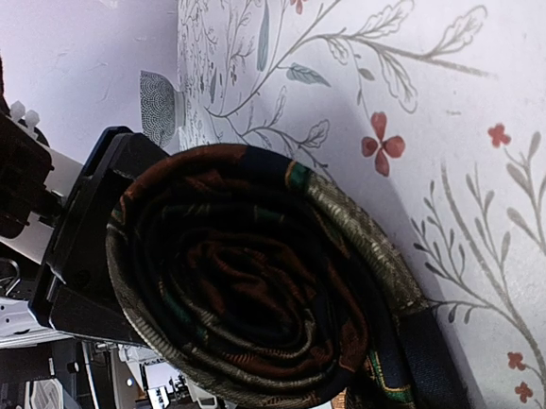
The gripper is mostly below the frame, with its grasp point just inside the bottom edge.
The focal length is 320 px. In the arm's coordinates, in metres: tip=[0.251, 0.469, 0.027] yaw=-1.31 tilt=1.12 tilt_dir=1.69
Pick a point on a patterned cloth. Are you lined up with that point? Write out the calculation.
Patterned cloth: at (252, 274)
Where the gripper would land, going straight down: (353, 371)
Error right in the image ≈ -0.003 m
Error up in the image ≈ 0.043 m
Image right, in the arm's axes = (cos(yaw), sin(yaw)) = (cos(-1.31), sin(-1.31)) = (0.258, -0.966)
Image up, in the arm's axes = (-sin(yaw), cos(yaw)) = (0.966, 0.258)
Move = error right × image right + error up × image up = -0.003 × (0.258, -0.966) + 0.043 × (0.966, 0.258) = (0.041, 0.014) m
New position = tip + move = (0.251, 0.469) + (0.041, 0.014) = (0.292, 0.483) m
Length of the move = √(0.041² + 0.014²) = 0.043 m
Lined up (within 0.02 m)? 0.043 ≥ 0.02, so no
